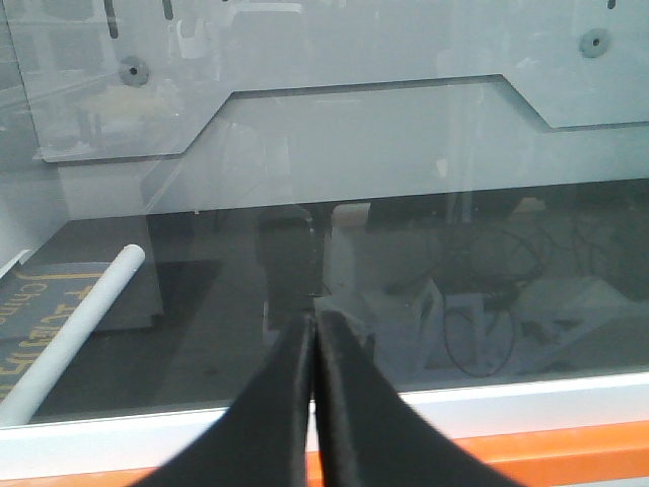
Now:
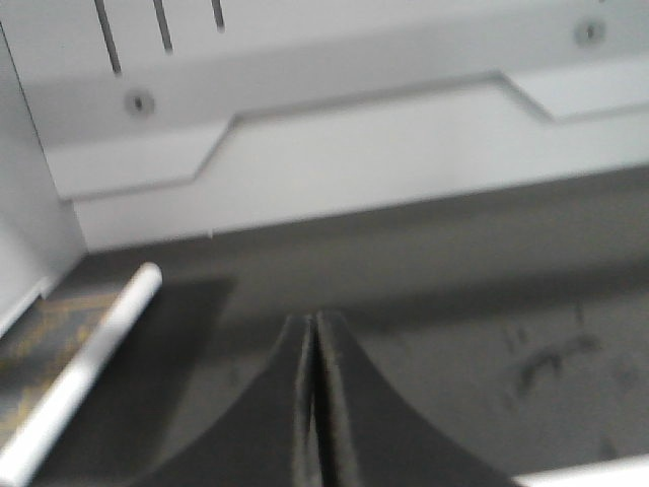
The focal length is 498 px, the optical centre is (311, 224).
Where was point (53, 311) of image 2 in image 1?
[31, 278]
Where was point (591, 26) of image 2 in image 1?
[597, 39]
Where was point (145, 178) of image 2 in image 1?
[134, 148]
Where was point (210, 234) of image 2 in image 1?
[196, 211]
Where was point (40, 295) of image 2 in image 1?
[17, 261]
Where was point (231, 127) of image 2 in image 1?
[226, 104]
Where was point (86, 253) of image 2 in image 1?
[68, 218]
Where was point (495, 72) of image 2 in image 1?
[497, 74]
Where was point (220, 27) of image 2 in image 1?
[224, 1]
